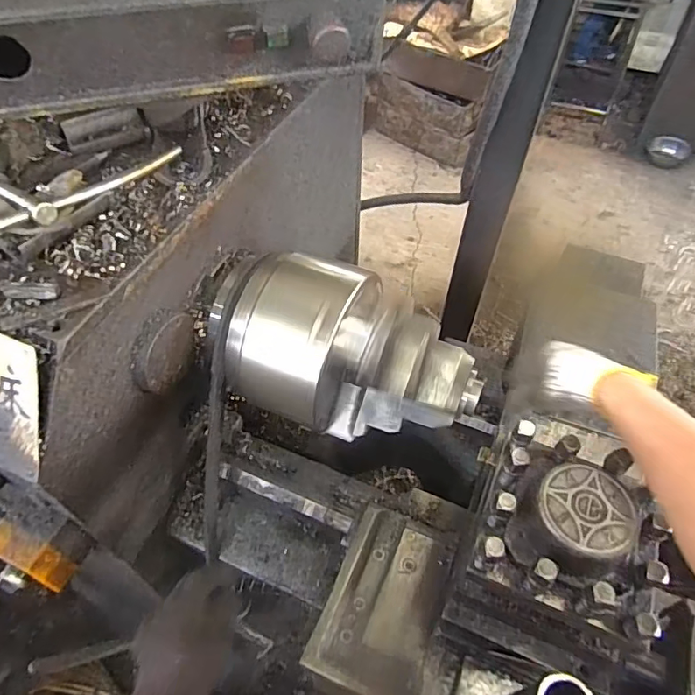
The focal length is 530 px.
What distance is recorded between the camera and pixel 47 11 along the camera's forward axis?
0.44 m

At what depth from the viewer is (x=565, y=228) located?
2.27 meters

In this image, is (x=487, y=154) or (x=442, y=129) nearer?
(x=487, y=154)

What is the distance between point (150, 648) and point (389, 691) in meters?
0.24

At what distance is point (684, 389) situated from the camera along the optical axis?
67.65 inches

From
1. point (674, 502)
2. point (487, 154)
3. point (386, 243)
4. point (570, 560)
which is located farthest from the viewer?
point (386, 243)

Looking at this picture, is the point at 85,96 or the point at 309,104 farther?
the point at 309,104

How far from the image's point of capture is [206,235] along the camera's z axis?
1.992 feet

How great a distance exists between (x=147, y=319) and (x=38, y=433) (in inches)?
5.93

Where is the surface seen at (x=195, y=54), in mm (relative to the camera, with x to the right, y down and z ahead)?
(-148, -285, 513)

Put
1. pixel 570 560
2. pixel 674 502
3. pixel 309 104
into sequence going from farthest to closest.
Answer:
pixel 309 104 > pixel 570 560 > pixel 674 502

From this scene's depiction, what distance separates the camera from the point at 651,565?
1.424ft

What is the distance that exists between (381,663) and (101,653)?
33.8 centimetres

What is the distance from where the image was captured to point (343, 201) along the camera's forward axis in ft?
3.23

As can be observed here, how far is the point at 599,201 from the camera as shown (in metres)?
2.46

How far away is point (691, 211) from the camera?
231.6cm

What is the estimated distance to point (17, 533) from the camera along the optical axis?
1.851 feet

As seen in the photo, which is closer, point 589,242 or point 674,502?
point 674,502

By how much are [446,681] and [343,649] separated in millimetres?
112

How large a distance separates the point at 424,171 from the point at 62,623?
86.78 inches

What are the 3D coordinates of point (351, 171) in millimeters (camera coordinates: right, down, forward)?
(7, -327, 979)

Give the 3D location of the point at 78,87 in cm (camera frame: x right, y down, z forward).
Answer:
(-25.5, -24.6, 50.0)

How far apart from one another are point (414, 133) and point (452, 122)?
0.773 ft
